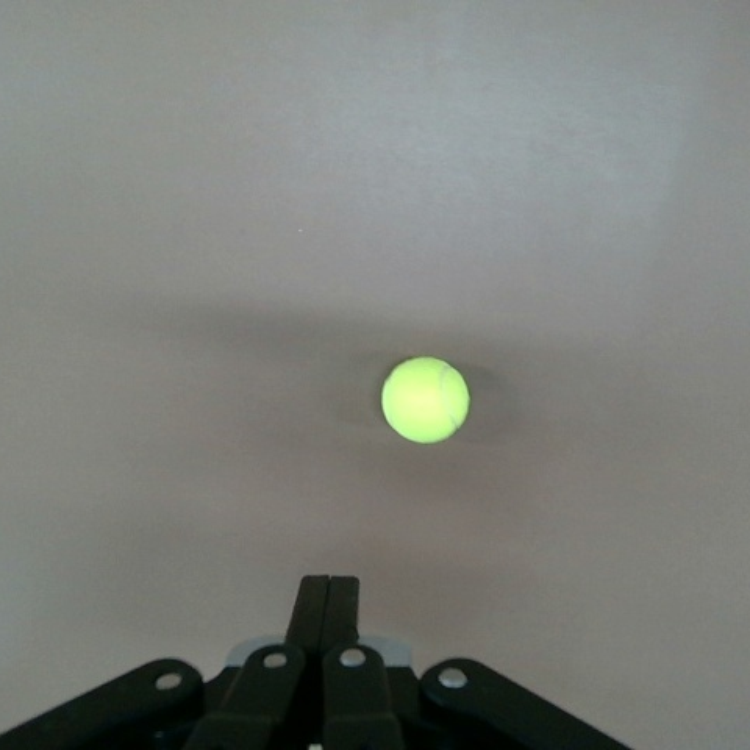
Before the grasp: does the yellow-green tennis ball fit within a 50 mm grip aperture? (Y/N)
N

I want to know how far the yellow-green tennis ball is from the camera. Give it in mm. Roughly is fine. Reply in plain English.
The camera is separated from the yellow-green tennis ball by 442 mm.

